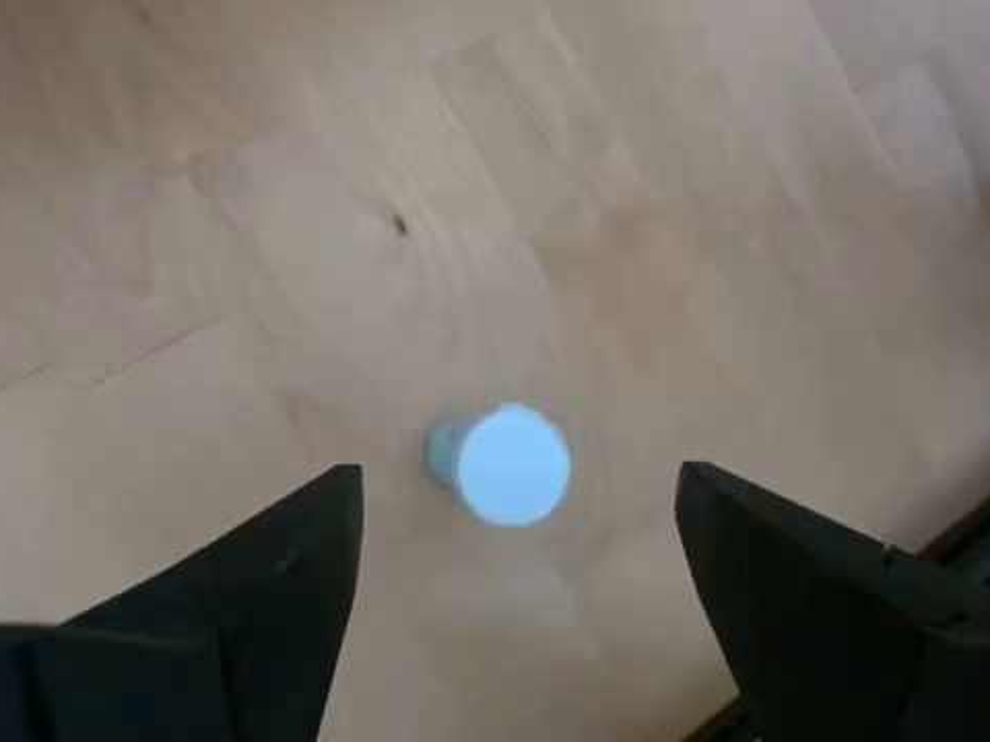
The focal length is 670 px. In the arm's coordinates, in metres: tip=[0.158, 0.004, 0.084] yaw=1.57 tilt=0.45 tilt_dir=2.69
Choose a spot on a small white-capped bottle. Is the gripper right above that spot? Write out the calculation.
Small white-capped bottle: at (502, 464)
Spot straight below the gripper: (471, 466)
Error right in the image ≈ 0.007 m
Error up in the image ≈ 0.000 m
Image right, in the arm's axes = (cos(yaw), sin(yaw)) = (cos(1.57), sin(1.57)) = (0.001, 1.000)
Image up, in the arm's axes = (-sin(yaw), cos(yaw)) = (-1.000, 0.001)
Move = error right × image right + error up × image up = 0.007 × (0.001, 1.000) + 0.000 × (-1.000, 0.001) = (0.000, 0.007) m
Target = tip + move = (0.158, 0.004) + (0.000, 0.007) = (0.158, 0.011) m
Length of the move = √(0.000² + 0.007²) = 0.007 m
Lined up (within 0.02 m)? 0.007 < 0.02, so yes
